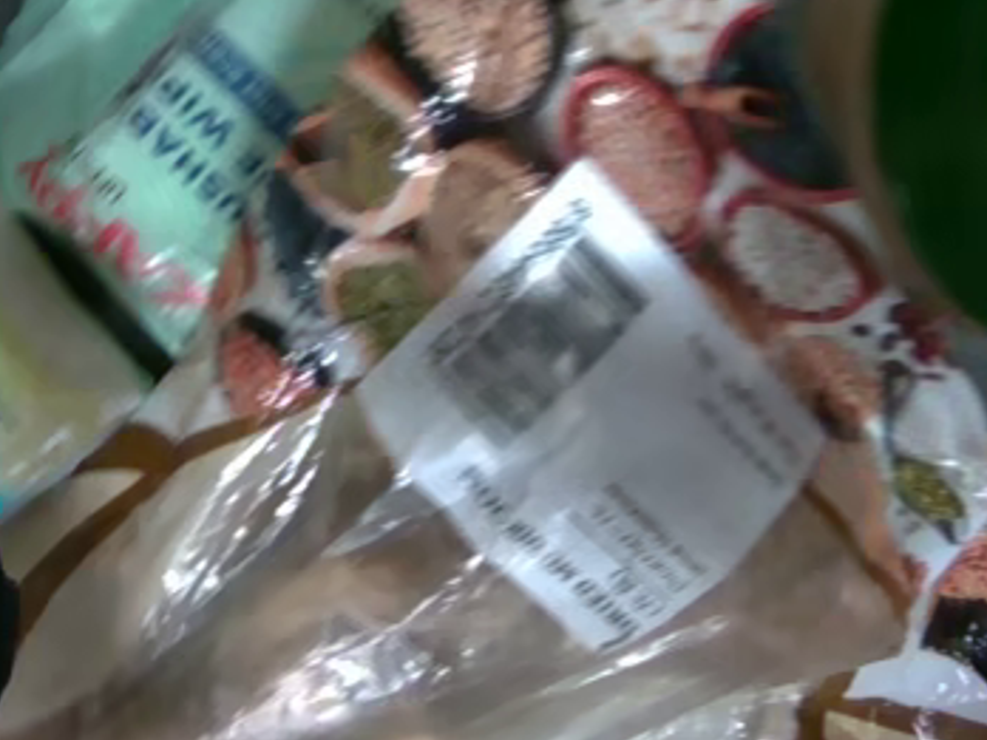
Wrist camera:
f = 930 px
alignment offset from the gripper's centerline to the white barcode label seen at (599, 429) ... Right 0.017 m / up 0.008 m
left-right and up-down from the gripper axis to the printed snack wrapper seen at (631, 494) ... Right 0.021 m / up 0.000 m
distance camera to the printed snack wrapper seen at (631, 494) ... 0.108 m
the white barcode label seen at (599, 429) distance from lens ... 0.106 m
